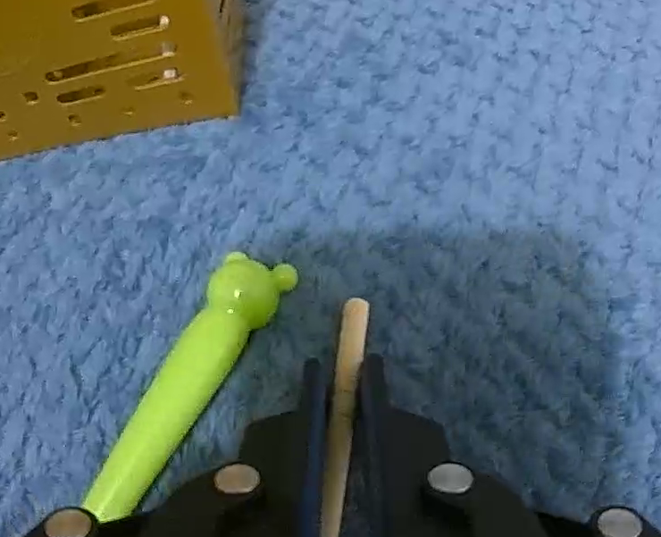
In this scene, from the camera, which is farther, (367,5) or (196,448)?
(367,5)

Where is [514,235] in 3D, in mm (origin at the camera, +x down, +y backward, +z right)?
(-9, -151, 53)

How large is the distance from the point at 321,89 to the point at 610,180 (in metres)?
0.10

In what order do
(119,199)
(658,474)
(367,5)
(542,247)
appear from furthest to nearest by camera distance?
(367,5) > (119,199) > (542,247) > (658,474)

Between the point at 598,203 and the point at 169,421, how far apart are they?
0.14 metres

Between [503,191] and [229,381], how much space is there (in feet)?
0.31

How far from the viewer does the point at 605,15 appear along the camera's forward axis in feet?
0.67

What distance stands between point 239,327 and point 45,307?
0.07 metres

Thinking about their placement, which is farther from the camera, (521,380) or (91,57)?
(91,57)

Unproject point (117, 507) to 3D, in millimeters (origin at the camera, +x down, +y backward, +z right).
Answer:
(56, -113, -49)

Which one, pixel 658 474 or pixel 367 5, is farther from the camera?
pixel 367 5

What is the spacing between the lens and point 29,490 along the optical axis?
125 millimetres

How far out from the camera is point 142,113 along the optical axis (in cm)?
18.3

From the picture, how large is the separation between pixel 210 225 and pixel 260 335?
0.04 meters

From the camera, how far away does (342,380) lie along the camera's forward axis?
0.415 ft

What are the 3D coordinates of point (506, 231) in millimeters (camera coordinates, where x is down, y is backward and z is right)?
(-10, -152, 50)

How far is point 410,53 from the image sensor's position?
0.648ft

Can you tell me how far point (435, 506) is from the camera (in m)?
0.07

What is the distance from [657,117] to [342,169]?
117mm

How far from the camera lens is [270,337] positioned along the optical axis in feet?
0.47

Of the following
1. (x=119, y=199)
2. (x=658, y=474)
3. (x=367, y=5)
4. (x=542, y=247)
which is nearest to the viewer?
(x=658, y=474)

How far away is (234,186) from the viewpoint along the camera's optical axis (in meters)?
0.17

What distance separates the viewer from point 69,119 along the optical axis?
7.12 inches
